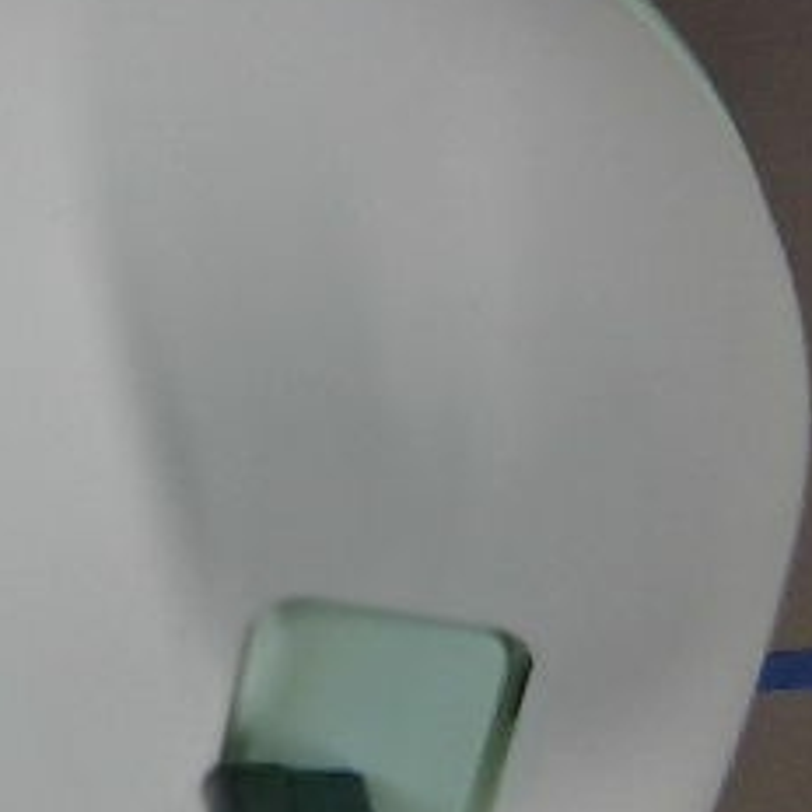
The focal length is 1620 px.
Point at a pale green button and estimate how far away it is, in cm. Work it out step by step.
Pixel: (407, 712)
Edge pixels: (228, 720), (491, 793)
Span in the image = √((491 − 228)² + (793 − 720)²) = 273 px
Actual span ≈ 2.6 cm
Distance = focal length × actual span / span in the image = 1620 × 2.6 / 273 = 15.4 cm
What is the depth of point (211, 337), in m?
0.136
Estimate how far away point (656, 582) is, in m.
0.147
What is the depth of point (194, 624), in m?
0.144
